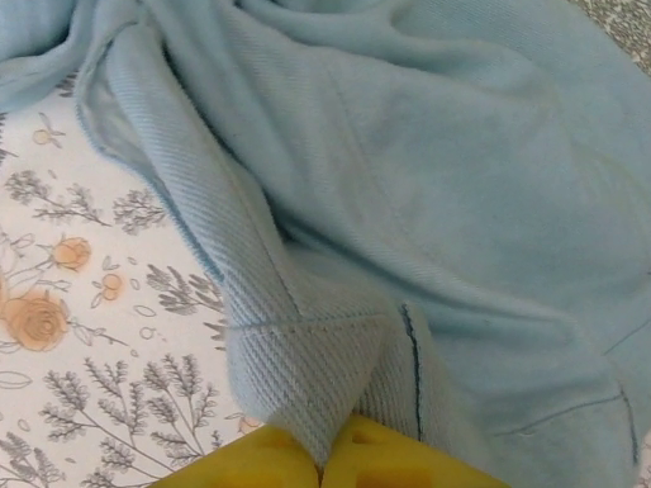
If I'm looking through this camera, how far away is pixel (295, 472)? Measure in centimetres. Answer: 6.9 centimetres
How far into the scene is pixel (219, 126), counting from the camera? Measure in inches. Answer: 8.5 inches
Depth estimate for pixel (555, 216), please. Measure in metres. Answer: 0.243 metres
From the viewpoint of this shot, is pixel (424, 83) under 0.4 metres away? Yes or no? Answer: Yes
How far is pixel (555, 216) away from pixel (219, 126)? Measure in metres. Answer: 0.165 metres
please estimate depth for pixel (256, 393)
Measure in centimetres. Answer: 8.2 centimetres
